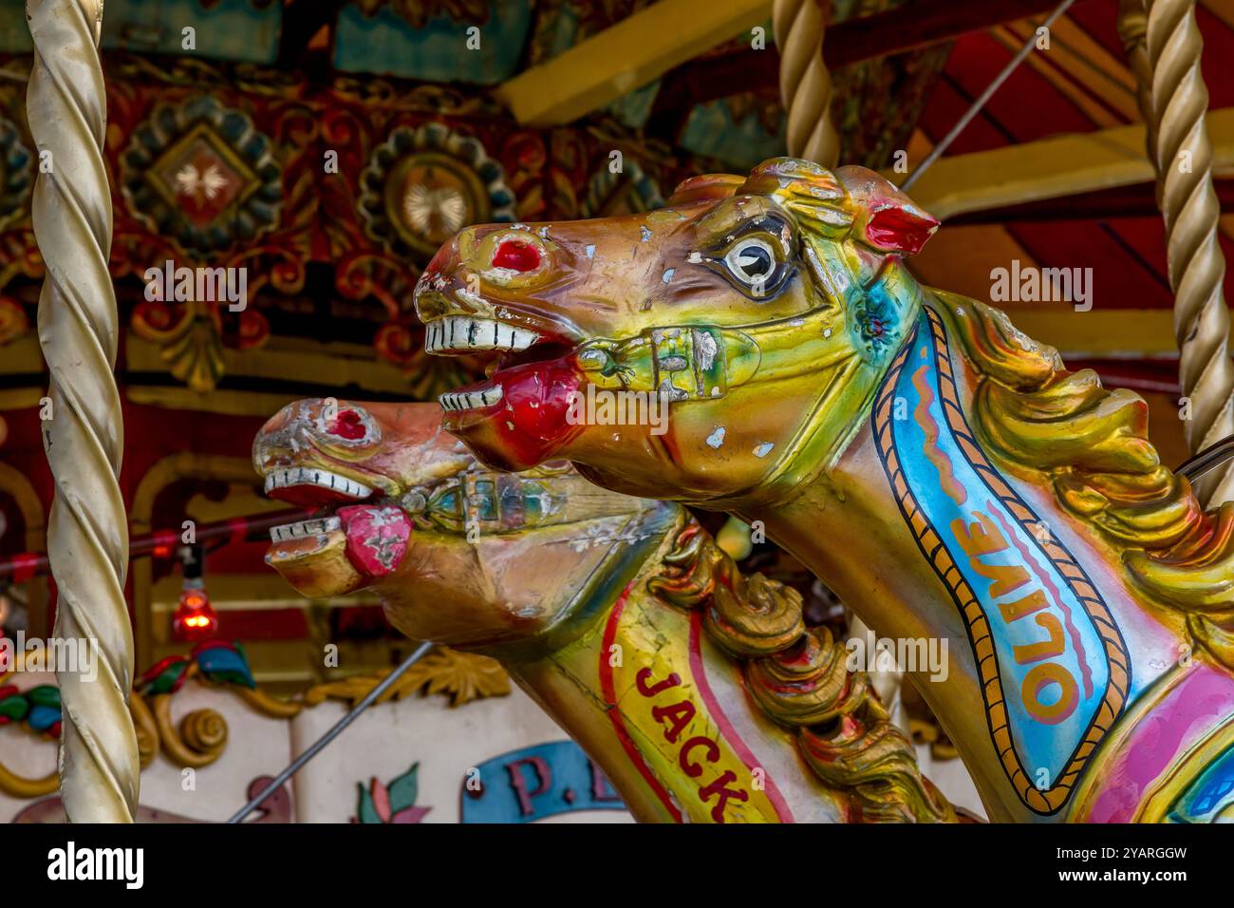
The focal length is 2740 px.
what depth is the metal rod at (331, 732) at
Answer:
The z-distance from the camera to the metal rod at (331, 732) is 2.94 m.
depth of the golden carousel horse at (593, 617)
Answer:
Looking through the camera, the golden carousel horse at (593, 617) is about 2.47 m away.
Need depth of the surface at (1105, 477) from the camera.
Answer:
The range from the camera to the surface at (1105, 477) is 2.23 m.
